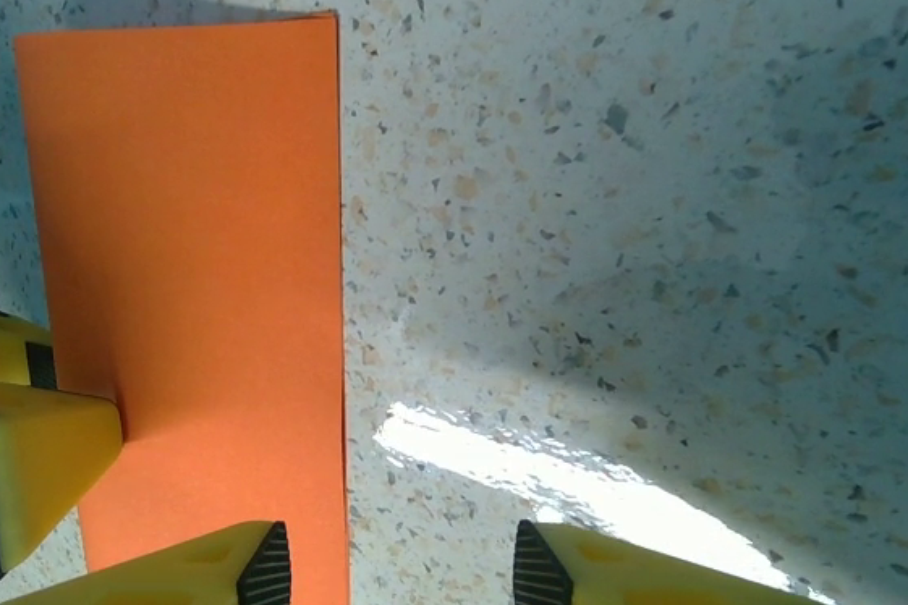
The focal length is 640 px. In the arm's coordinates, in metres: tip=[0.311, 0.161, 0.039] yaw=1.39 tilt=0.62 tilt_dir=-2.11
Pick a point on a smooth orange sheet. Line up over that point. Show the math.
Smooth orange sheet: at (183, 144)
Spot straight below the gripper: (498, 464)
Error right in the picture ~ -0.073 m
Error up in the picture ~ 0.059 m
Picture right, in the arm's axes = (cos(yaw), sin(yaw)) = (cos(1.39), sin(1.39)) = (0.180, 0.984)
Picture up, in the arm's axes = (-sin(yaw), cos(yaw)) = (-0.984, 0.180)
Move = error right * picture right + error up * picture up = -0.073 * (0.180, 0.984) + 0.059 * (-0.984, 0.180) = (-0.071, -0.061) m
Goal = tip + move = (0.311, 0.161) + (-0.071, -0.061) = (0.240, 0.100) m
Length of the move = sqrt((-0.071)**2 + (-0.061)**2) = 0.094 m
Lined up before moving (within 0.02 m)? 0.094 >= 0.02, so no
